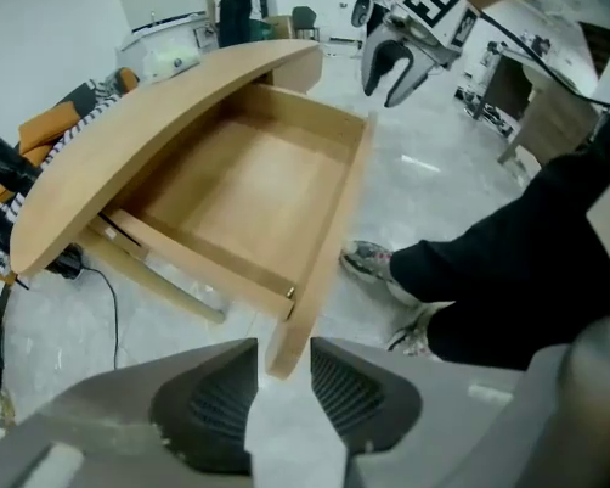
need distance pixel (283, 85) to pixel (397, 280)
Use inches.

The distance is about 21 inches.

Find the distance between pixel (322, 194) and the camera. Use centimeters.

It's about 25 centimeters away.

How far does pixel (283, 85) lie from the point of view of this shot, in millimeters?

Pixel (283, 85) sits about 326 millimeters away.

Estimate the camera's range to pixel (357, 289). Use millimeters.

It's about 520 millimeters away.

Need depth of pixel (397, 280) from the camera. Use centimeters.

Its depth is about 45 centimeters.

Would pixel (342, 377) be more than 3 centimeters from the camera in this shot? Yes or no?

Yes

